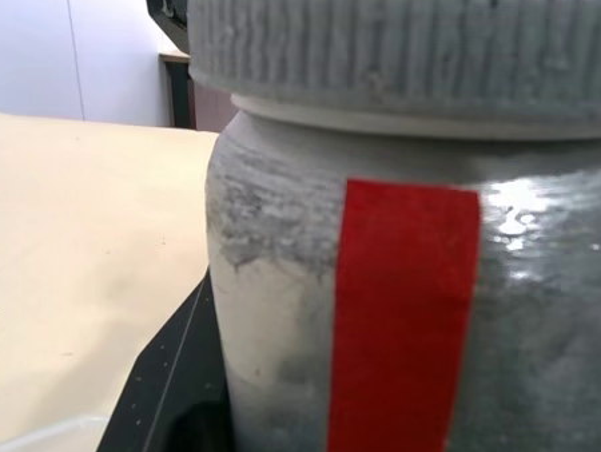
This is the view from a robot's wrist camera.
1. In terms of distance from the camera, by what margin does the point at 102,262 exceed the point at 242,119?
About 379 mm.
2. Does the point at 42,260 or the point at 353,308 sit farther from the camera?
That's the point at 42,260.
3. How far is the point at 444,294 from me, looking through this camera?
Depth: 60 mm.
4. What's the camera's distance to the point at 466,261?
Its depth is about 59 mm.
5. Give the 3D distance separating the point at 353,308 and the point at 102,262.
That's roughly 419 mm.
